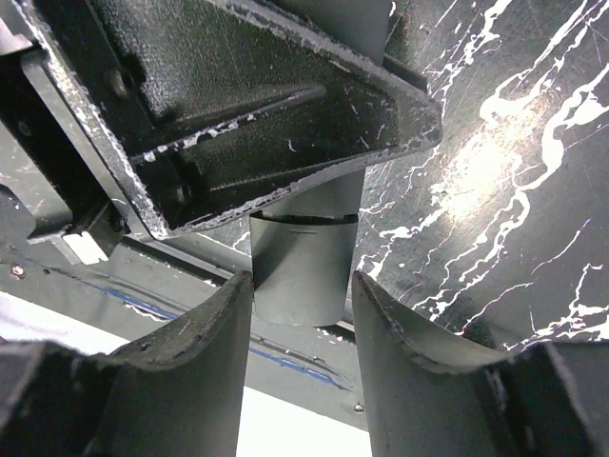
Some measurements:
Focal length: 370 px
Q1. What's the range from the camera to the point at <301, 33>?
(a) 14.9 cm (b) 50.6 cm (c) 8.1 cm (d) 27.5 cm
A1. c

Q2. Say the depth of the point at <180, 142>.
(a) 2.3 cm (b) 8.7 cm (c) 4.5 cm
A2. b

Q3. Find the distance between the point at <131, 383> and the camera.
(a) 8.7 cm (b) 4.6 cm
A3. b

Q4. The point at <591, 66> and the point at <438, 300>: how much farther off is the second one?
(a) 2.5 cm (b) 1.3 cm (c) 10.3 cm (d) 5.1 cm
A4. c

